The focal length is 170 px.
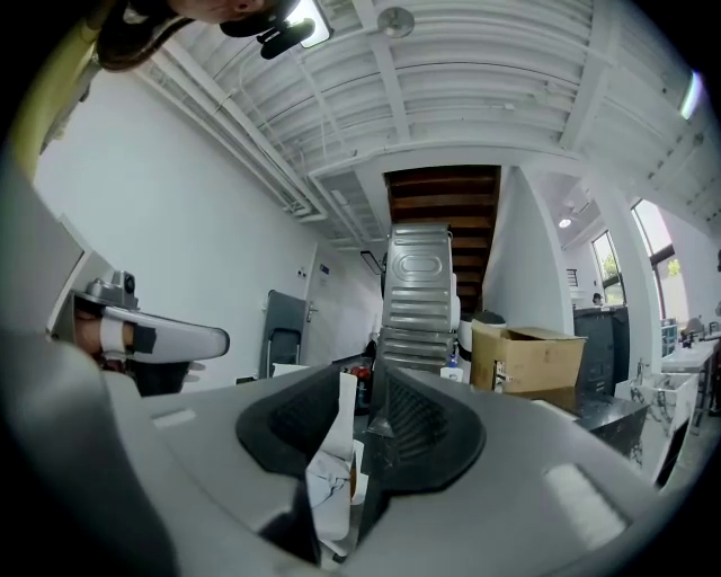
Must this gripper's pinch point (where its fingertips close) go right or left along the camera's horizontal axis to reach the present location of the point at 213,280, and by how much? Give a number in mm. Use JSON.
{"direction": "left", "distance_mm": 1372}

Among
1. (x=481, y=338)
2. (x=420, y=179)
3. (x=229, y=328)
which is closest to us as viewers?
(x=481, y=338)

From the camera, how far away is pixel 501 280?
66.86 inches

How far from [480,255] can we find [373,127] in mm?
2004

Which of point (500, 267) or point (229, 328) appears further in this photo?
point (500, 267)

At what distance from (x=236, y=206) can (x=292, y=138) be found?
0.935 metres

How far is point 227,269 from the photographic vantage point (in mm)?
1402

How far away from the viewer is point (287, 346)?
1.903 metres

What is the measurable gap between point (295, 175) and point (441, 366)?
2196mm

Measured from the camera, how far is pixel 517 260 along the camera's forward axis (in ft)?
4.374

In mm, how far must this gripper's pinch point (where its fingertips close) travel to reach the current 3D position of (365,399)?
1723

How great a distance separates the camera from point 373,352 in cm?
482.6

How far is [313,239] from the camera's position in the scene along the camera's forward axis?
2686 millimetres

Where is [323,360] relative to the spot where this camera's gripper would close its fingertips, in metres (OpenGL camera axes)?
(-0.719, -1.339, -2.866)

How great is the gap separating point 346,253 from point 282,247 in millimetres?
1797

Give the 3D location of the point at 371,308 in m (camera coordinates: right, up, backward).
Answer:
(0.262, -0.721, -5.309)

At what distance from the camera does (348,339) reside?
3873 mm

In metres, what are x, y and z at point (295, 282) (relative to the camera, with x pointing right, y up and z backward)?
(-0.961, 0.044, -2.336)

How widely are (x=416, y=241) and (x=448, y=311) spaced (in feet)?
1.874

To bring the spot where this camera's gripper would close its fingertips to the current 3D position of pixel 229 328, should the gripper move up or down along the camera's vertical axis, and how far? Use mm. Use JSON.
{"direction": "down", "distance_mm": 377}

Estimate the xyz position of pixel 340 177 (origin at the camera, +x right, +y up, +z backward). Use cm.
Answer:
(-27.5, 134.3, -190.0)

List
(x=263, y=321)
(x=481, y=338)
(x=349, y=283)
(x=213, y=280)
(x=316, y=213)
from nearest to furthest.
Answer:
1. (x=481, y=338)
2. (x=213, y=280)
3. (x=263, y=321)
4. (x=316, y=213)
5. (x=349, y=283)

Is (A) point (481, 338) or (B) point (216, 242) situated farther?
(B) point (216, 242)

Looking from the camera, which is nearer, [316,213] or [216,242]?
[216,242]

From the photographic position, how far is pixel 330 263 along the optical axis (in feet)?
10.392

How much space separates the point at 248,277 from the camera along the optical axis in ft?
5.373

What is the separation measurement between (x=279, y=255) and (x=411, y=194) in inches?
70.60
